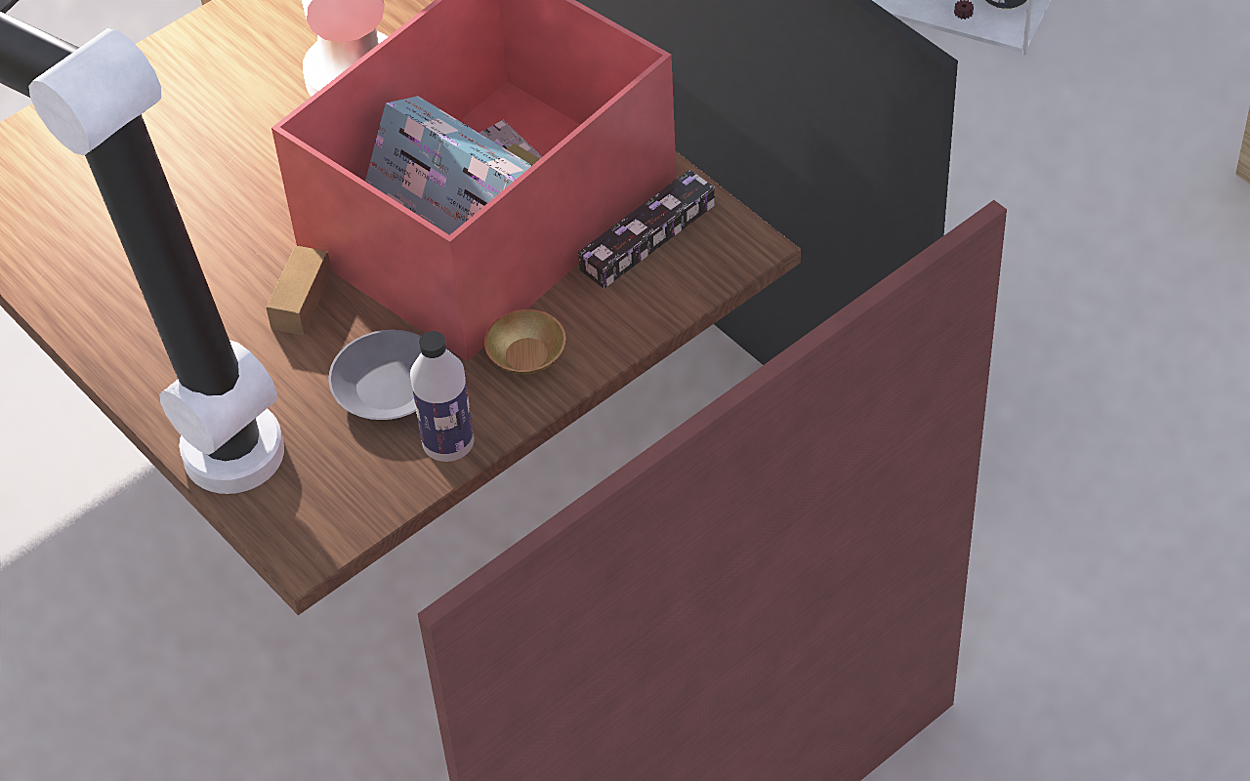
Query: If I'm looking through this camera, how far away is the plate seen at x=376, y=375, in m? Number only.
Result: 3.11
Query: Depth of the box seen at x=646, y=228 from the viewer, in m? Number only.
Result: 3.19
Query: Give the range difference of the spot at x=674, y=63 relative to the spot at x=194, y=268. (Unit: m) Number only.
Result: 0.91
